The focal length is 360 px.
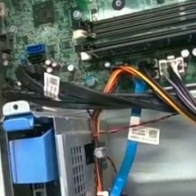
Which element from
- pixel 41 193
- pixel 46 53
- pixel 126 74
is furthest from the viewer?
pixel 46 53

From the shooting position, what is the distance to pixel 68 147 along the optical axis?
226mm

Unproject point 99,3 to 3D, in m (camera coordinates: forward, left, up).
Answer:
(0.348, 0.000, 0.086)

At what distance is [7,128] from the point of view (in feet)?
0.662

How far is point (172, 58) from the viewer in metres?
0.309

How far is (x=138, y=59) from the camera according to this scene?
32.9 cm

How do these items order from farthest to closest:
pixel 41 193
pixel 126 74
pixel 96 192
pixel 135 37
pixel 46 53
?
pixel 46 53 > pixel 135 37 > pixel 126 74 > pixel 96 192 > pixel 41 193

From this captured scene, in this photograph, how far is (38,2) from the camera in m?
0.363

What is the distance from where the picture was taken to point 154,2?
1.103 ft

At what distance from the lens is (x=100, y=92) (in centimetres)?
27.5

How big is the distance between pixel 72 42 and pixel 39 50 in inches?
1.30

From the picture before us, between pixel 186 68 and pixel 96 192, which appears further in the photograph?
pixel 186 68

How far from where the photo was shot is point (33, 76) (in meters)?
0.325

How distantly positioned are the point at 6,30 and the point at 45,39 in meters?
0.044

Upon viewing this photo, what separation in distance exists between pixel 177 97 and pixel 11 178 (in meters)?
0.139

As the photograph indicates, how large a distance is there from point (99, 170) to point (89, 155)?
1.8 cm

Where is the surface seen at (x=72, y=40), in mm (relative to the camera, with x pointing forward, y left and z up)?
(351, 25, 54)

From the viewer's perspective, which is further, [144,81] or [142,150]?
[142,150]

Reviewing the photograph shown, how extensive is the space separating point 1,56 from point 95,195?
17.2 centimetres

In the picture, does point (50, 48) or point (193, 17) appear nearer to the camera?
point (193, 17)

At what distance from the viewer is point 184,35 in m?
0.300

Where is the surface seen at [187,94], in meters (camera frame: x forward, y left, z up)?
(0.272, -0.063, 0.001)
